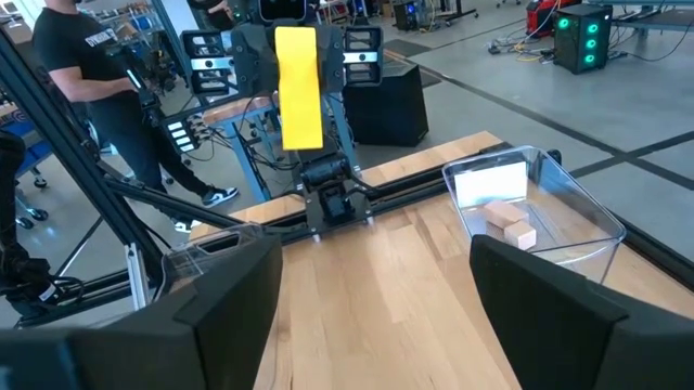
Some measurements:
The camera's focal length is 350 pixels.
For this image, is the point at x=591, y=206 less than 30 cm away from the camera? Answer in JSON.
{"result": false}
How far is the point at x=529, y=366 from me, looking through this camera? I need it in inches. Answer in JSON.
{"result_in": 3.1}
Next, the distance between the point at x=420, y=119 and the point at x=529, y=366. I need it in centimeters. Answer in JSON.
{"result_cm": 274.6}
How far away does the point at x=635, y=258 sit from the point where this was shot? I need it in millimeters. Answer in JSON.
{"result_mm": 449}
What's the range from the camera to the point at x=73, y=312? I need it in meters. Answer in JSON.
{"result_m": 0.667}
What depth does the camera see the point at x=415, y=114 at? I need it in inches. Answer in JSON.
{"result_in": 103.9}
